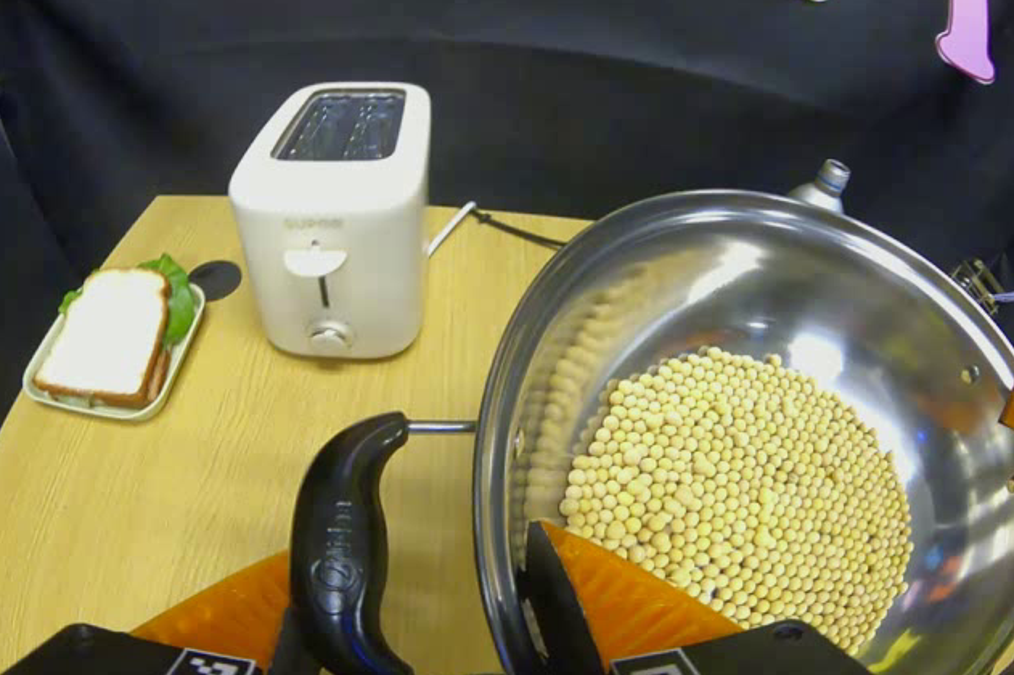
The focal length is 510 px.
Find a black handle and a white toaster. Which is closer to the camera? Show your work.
Black handle: at (346, 553), depth ~ 10.7 cm
White toaster: at (331, 216), depth ~ 27.5 cm
Compare the depths: 10.7 < 27.5
Closer to the camera: black handle
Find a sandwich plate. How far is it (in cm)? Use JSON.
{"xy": [114, 341], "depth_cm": 32.2}
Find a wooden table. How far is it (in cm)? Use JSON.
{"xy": [118, 505], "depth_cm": 27.0}
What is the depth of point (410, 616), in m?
0.248
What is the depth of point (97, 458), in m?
0.291
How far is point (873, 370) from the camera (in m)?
0.213
